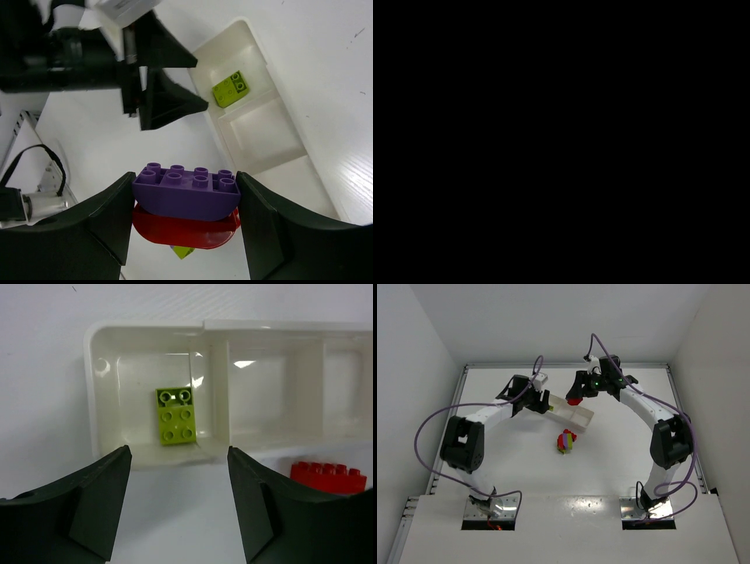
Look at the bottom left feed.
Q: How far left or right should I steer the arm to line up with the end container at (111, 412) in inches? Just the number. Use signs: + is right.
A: -2.2
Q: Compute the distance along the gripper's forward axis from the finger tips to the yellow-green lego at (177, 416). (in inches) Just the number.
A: 1.9
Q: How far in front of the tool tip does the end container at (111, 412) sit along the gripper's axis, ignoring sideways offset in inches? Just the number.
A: 1.7
